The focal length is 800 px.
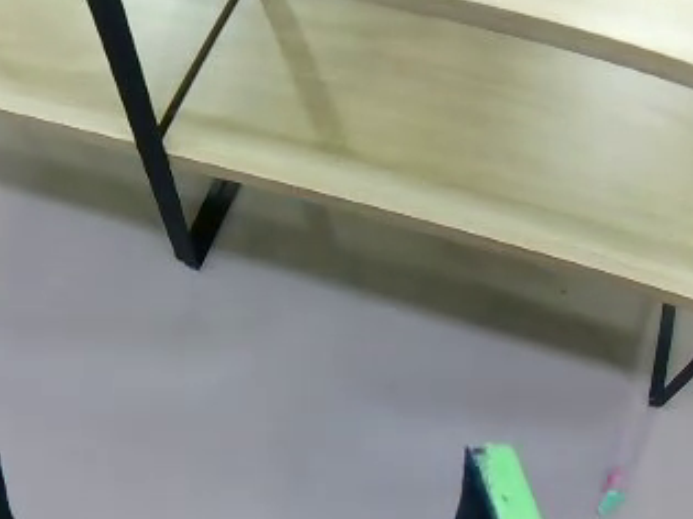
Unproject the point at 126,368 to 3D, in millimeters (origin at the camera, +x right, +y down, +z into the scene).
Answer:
(-173, 87, 610)

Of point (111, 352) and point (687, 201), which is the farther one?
point (111, 352)

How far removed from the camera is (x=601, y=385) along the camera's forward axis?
606mm

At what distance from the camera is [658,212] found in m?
0.493

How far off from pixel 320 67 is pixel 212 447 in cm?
29.0

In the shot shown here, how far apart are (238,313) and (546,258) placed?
0.263 meters

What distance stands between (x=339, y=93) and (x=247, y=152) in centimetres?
7.8

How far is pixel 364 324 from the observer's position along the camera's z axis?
63.0 cm

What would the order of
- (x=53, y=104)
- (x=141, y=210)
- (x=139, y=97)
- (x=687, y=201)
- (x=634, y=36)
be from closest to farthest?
(x=634, y=36)
(x=139, y=97)
(x=687, y=201)
(x=53, y=104)
(x=141, y=210)

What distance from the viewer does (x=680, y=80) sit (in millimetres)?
331

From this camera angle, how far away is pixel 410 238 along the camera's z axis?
667mm

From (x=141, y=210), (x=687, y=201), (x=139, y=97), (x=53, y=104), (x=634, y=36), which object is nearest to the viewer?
(x=634, y=36)

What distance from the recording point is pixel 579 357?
0.617m

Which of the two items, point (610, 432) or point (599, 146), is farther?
point (610, 432)

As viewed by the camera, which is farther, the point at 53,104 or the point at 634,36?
the point at 53,104

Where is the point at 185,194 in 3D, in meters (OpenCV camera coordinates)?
(-0.141, -0.057, 0.690)

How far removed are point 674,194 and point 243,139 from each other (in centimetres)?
28.9

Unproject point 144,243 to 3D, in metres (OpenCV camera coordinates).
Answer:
(-0.172, -0.014, 0.663)

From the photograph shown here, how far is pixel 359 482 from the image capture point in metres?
0.571

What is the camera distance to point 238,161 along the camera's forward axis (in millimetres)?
507

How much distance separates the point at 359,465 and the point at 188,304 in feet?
0.625

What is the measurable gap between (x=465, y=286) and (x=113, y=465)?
31.2 centimetres

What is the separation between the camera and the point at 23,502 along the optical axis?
0.554 m
